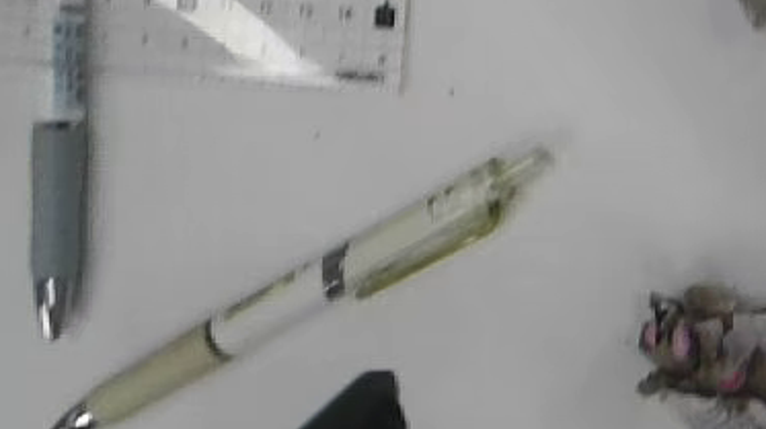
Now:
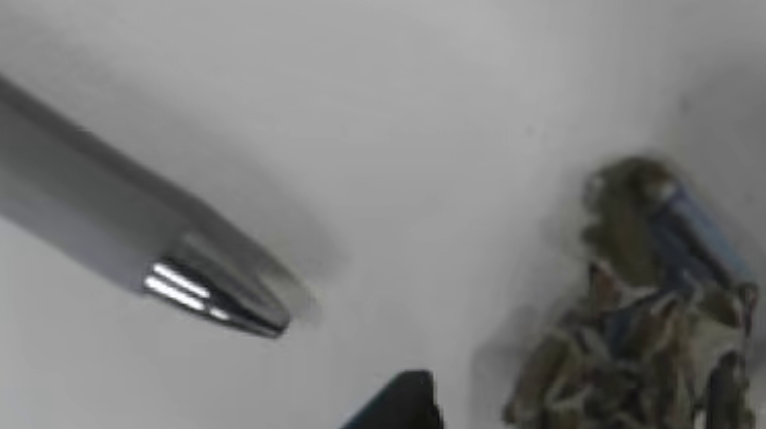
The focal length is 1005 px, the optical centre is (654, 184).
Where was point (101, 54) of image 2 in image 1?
out of view
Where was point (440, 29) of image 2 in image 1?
out of view
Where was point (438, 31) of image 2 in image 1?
out of view
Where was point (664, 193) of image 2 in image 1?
out of view
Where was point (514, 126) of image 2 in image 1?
out of view
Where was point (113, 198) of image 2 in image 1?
out of view
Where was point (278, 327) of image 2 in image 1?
out of view
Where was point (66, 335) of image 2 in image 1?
out of view
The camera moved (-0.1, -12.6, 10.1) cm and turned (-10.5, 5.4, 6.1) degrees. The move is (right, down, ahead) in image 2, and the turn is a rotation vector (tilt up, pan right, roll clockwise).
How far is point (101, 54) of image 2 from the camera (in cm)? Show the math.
Same point in image 1: out of view, so can't triangulate
Depth ≈ 12.4 cm
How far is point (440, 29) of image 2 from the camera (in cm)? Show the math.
Same point in image 1: out of view, so can't triangulate
Depth ≈ 12.3 cm
